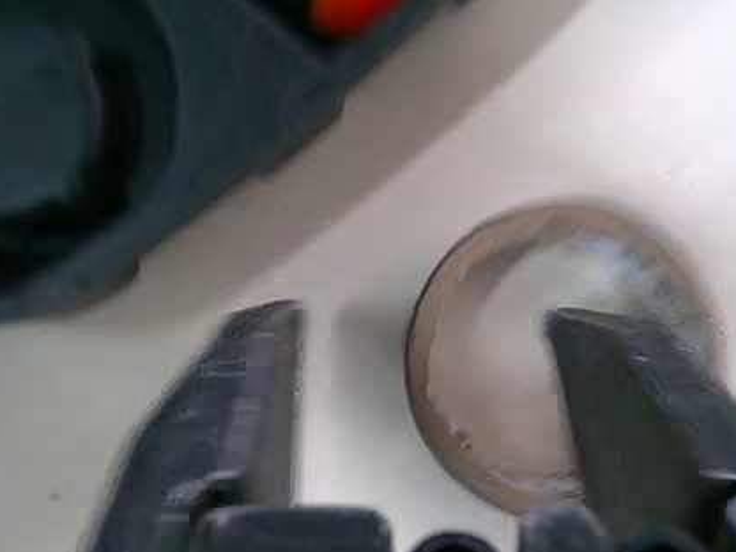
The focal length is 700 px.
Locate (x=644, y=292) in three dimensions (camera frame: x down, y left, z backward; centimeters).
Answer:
(0.3, -4.8, -11.8)

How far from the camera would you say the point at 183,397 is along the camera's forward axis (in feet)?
0.239

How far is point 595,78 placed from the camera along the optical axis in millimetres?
127

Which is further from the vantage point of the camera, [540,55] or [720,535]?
[540,55]

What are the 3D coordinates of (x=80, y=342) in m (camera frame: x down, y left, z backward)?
(0.012, 0.052, -0.126)

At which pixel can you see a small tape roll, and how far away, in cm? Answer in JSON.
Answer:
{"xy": [565, 255], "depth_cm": 12.3}

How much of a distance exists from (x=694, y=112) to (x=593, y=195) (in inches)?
0.95

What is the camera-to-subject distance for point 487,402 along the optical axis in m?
0.122

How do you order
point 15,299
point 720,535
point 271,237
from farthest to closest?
point 271,237 → point 15,299 → point 720,535

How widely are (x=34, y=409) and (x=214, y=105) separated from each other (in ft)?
0.219

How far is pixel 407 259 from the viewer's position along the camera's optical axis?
0.127m

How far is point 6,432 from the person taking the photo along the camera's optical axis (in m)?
0.128

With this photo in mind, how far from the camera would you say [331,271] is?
126 mm

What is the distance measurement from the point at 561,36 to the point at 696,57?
0.025m

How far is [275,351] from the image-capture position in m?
0.082

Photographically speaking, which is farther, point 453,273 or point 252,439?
point 453,273

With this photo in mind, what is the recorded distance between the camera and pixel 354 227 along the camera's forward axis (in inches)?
5.01

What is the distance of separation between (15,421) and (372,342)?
2.69 inches
